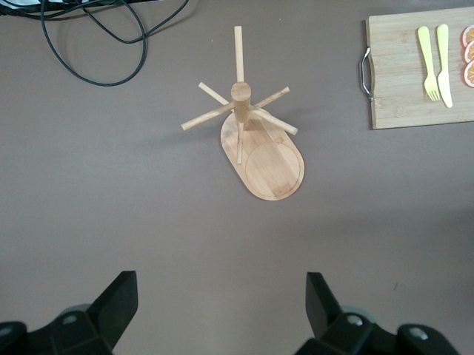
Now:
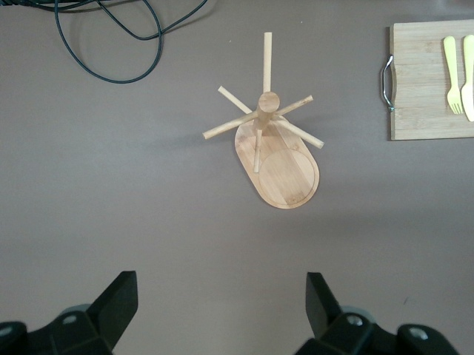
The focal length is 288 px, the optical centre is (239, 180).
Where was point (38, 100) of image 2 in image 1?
[29, 106]
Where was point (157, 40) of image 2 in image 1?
[141, 43]
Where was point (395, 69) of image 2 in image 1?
[372, 61]
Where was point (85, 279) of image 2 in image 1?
[81, 278]
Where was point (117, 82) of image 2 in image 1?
[105, 85]
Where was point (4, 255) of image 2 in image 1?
[1, 258]
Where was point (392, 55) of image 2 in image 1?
[369, 46]
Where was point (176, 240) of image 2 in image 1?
[168, 236]
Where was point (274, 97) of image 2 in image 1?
[245, 87]
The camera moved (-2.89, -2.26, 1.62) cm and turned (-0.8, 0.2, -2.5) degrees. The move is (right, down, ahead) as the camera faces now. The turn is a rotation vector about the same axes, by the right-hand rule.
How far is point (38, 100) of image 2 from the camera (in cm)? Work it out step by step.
Same point in image 1: (29, 106)
Lens distortion: small
Without the rotation = (29, 106) rotated by (0.8, -0.2, 2.5) degrees = (30, 92)
Parallax in x = 30 - 38 = -8 px, too small to triangulate
Estimated depth ≈ 61.6 cm
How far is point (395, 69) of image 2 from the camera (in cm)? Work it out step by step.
Same point in image 1: (372, 61)
Lens distortion: small
Without the rotation = (372, 61) rotated by (0.8, -0.2, 2.5) degrees = (377, 62)
Parallax in x = 377 - 395 = -18 px
Pixels from centre = 377 - 239 = 138 px
Depth = (focal length * move right - pixels from centre * move ahead) / parallax = (288 * (-2.89) - 138 * 1.62) / (-18) = (-832.32 - 223.56) / (-18) = -1055.88 / (-18) = 58.7 cm
